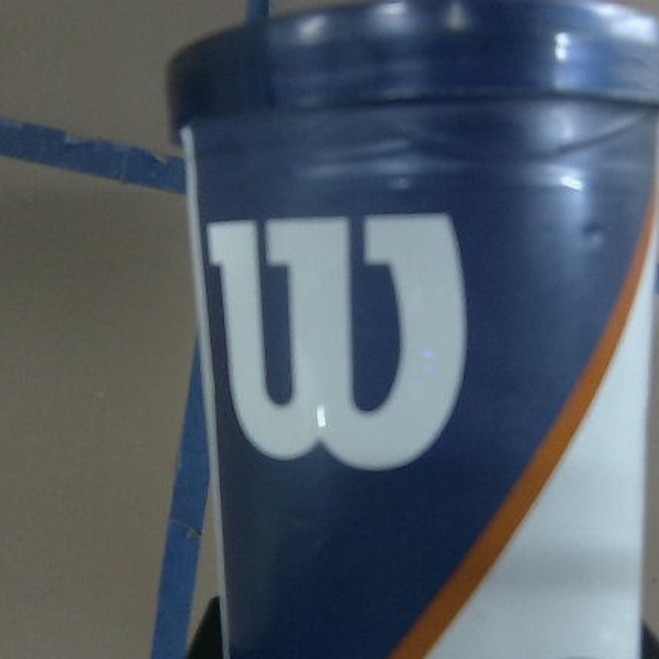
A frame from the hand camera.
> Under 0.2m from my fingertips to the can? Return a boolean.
True
